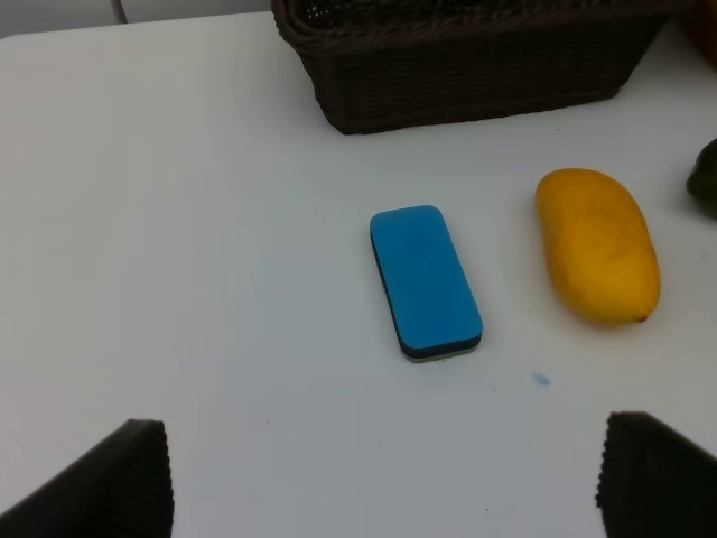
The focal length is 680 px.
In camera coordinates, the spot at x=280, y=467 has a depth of 36.8 centimeters.
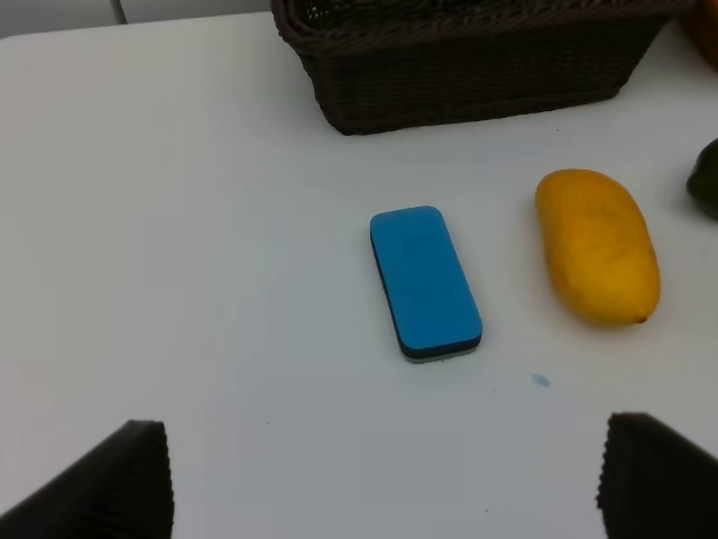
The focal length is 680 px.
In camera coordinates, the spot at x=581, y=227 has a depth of 39.8 centimeters.
